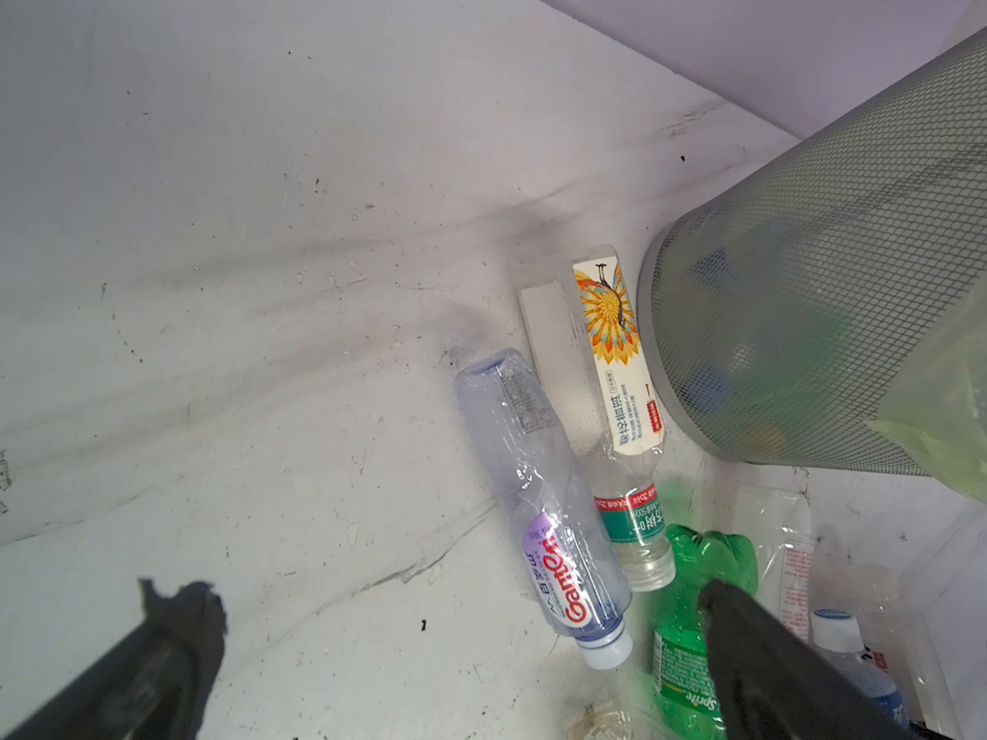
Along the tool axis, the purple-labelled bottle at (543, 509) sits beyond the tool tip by 143mm.
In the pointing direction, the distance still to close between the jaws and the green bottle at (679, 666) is 125mm.
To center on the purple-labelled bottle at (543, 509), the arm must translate right.
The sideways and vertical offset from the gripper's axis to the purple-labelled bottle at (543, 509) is 42mm to the right and 120mm down.
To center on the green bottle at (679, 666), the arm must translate right.
